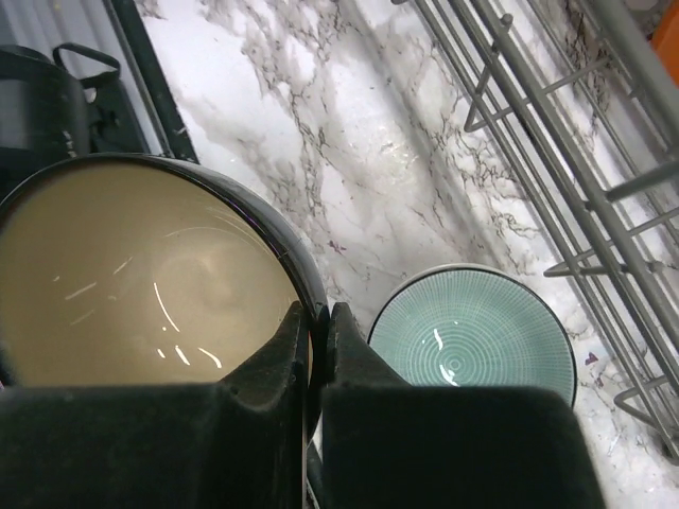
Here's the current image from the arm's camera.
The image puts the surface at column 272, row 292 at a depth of 15.3 centimetres.
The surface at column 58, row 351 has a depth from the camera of 15.1 centimetres.
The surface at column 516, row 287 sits 23.2 centimetres from the camera.
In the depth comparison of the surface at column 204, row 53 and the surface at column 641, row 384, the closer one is the surface at column 641, row 384.
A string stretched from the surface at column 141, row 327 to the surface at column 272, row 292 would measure 5.6 centimetres.
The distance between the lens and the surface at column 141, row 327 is 16.3 centimetres.
